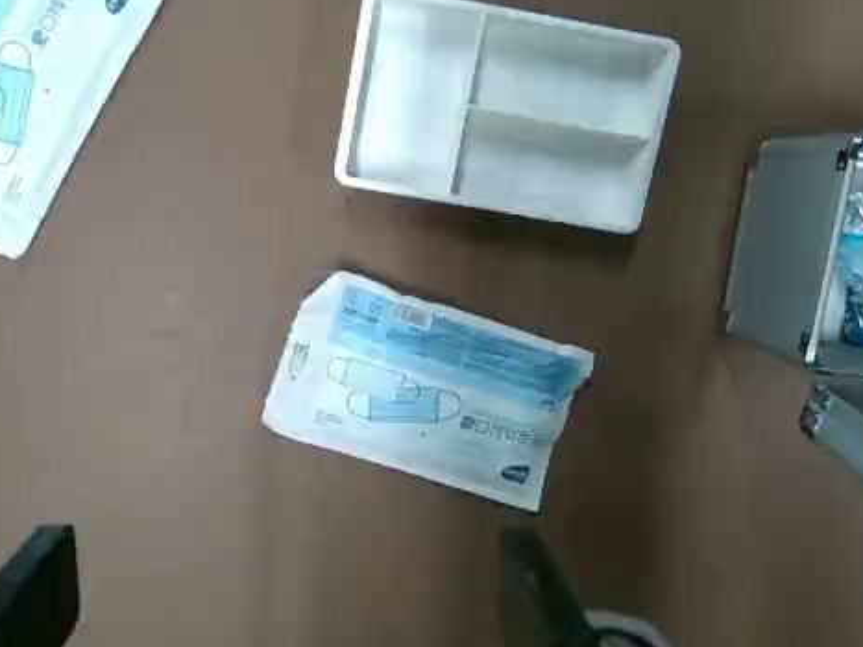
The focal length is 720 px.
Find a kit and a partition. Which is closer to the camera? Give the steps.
Kit: at (828, 280), depth ~ 46.6 cm
Partition: at (509, 109), depth ~ 54.9 cm
Comparison: 46.6 < 54.9
Closer: kit
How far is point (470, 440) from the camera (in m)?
0.590
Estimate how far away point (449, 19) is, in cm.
53.3
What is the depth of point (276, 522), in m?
0.613
